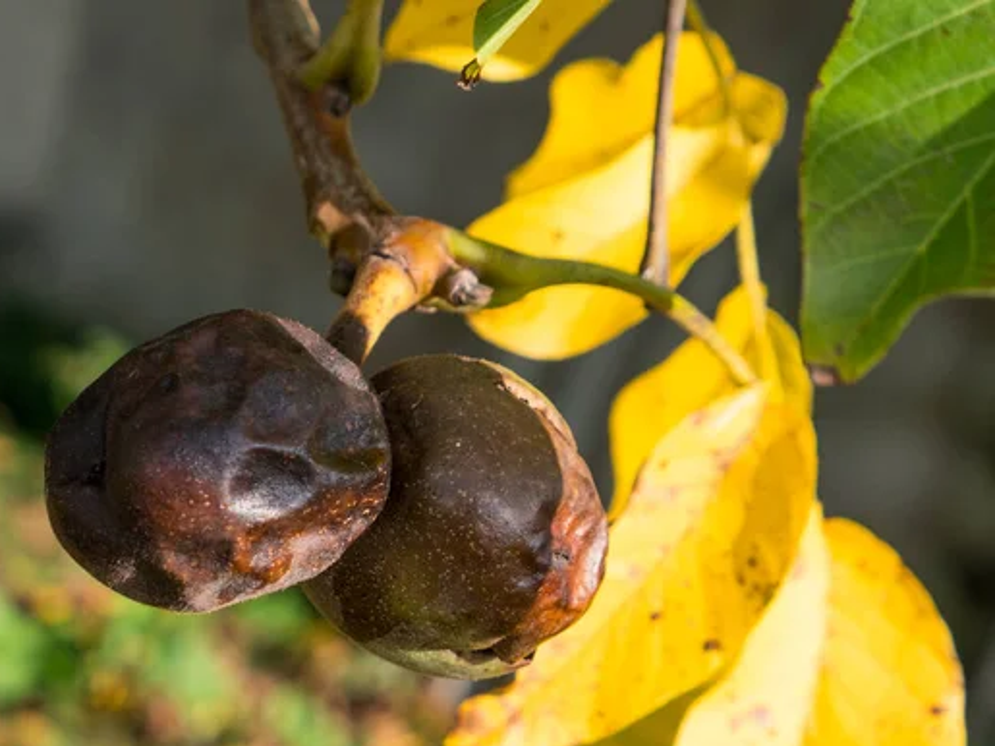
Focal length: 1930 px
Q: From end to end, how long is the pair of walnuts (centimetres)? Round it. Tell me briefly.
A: Approximately 7 cm.
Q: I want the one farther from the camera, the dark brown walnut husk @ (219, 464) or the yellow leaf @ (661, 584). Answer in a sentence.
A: I think the yellow leaf.
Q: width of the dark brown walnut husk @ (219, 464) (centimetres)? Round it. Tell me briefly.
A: Approximately 4 cm.
